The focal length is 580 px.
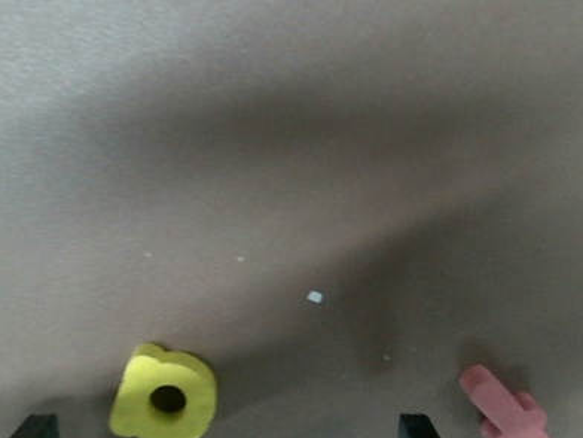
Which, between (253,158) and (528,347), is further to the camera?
(528,347)

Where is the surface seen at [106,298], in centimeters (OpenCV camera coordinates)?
(-4.8, 2.1, 14.7)

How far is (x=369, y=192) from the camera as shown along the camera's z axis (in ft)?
0.49

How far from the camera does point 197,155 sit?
141 millimetres

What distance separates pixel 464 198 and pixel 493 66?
3.4 cm

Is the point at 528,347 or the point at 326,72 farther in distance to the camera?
the point at 528,347

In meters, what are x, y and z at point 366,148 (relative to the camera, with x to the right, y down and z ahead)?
(0.019, -0.018, 0.146)

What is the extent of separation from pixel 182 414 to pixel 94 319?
0.03 metres

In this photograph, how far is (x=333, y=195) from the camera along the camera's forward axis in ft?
0.48

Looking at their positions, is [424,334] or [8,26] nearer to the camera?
[8,26]

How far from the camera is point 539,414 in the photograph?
0.16 meters

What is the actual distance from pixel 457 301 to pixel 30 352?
0.11 meters

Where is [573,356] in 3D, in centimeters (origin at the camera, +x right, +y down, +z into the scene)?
(7.9, 3.9, 16.6)

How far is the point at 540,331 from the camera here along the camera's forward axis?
16.3 centimetres

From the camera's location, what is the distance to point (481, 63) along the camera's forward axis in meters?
0.14

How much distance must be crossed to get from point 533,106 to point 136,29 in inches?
3.94

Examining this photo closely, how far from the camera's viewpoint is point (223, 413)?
159 mm

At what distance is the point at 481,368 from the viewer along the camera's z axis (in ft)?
0.54

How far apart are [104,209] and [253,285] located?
0.139 feet

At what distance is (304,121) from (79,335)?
8.0cm

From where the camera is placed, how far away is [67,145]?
137 millimetres
